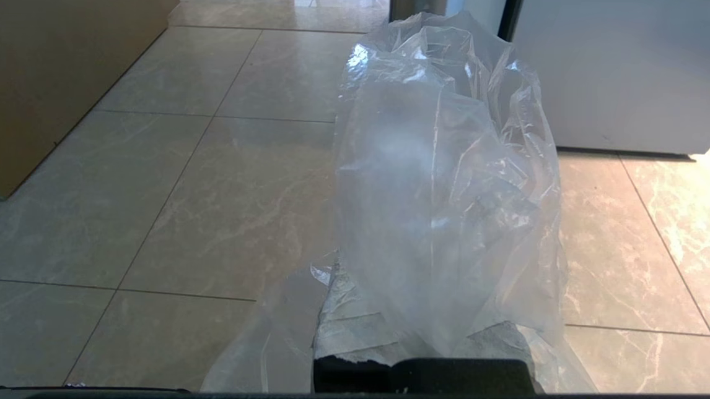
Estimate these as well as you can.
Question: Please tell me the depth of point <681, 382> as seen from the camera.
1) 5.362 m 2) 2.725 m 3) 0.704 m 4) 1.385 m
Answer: 3

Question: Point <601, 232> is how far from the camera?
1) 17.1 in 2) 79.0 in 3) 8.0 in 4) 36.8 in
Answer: 4

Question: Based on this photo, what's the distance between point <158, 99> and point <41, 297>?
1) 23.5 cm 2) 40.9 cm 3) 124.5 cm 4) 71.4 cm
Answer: 4

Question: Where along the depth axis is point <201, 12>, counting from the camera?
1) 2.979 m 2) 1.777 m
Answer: 2

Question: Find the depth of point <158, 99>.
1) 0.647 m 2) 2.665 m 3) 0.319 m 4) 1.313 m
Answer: 4

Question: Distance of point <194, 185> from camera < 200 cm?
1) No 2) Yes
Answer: 2

